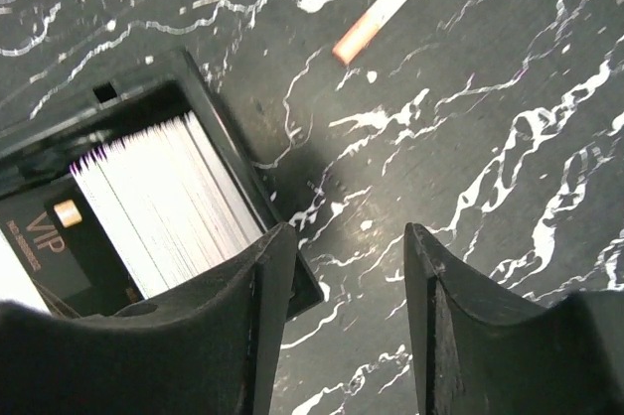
### Suppose a toy car drives from the black tray @ [22, 159] straight to the photo's right side. Does it have to cross the middle of the photo?
A: yes B: no
A: yes

### To push the black VIP card @ [48, 221] off the farther of the photo's left and right edges, which side of it do I poke, right or left?
A: right B: left
B: left

### If the camera rolled a full turn around its lens axis, which side of the image would the black tray @ [22, 159] be on, right or left?
A: left B: right
A: left

